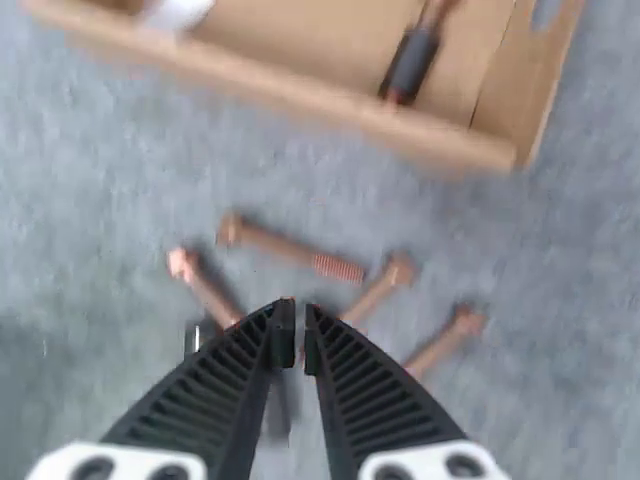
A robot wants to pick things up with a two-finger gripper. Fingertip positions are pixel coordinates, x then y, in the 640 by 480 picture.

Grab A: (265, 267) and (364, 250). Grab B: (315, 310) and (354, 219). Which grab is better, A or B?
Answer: B

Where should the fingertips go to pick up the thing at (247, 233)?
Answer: [[284, 279], [303, 221]]

